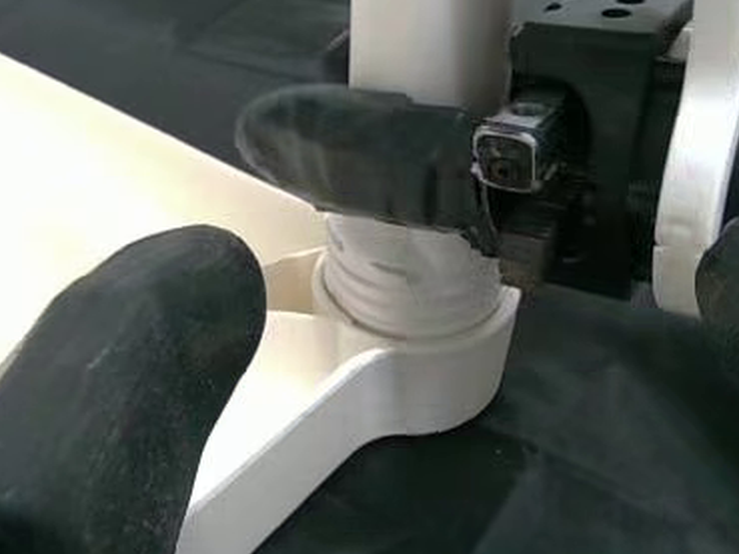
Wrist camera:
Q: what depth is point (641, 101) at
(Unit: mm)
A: Close to 130 mm.
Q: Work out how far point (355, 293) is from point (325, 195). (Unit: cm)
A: approx 3.5 cm
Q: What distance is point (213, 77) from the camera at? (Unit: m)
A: It's roughly 0.330 m from the lens.
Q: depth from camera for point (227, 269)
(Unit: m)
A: Depth: 0.092 m.
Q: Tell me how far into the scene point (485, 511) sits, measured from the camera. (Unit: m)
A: About 0.187 m from the camera.
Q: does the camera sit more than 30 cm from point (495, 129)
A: no
